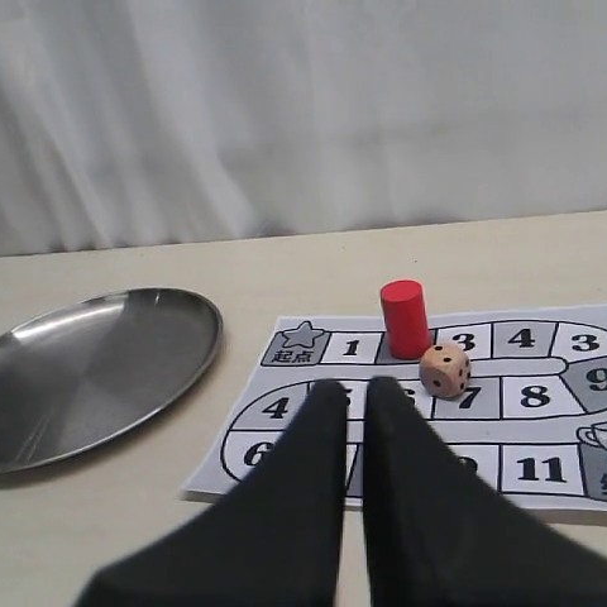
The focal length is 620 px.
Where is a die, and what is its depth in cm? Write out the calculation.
Position in the image: (444, 369)
Endpoints: (444, 343), (444, 397)
Size in pixels = 397 - 343 = 54 px
Real size ≈ 3.8 cm
Distance from the camera = focal length × real size / size in pixels = 620 × 3.8 / 54 = 43.6 cm
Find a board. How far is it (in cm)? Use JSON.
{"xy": [554, 420], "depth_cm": 40.4}
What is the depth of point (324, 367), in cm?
50.6
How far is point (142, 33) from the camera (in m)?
0.691
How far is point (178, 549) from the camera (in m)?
0.061
